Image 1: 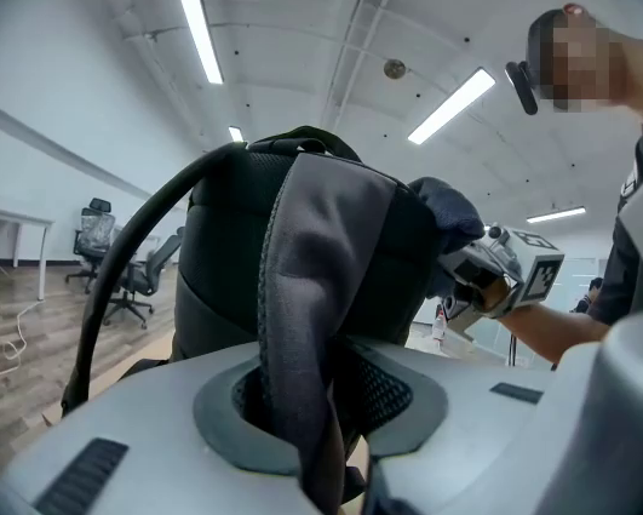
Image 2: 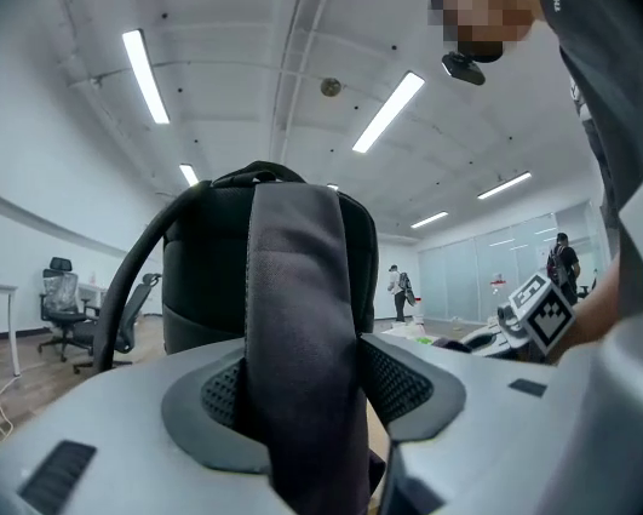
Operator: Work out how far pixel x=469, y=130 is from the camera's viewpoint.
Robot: Depth: 2.42m.
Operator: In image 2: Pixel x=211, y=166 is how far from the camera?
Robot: Around 3.25m.
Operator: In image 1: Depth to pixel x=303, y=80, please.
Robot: Estimated at 1.97m.
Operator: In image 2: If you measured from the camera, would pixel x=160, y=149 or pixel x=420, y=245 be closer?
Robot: I'd say pixel x=160, y=149.
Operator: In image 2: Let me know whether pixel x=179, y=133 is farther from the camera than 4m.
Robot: No
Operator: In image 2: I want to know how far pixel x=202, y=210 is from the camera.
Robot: Somewhere near 0.18m.
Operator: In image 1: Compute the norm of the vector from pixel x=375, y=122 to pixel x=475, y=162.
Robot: The distance is about 2.17m.
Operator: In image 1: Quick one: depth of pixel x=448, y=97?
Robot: Maybe 1.18m.
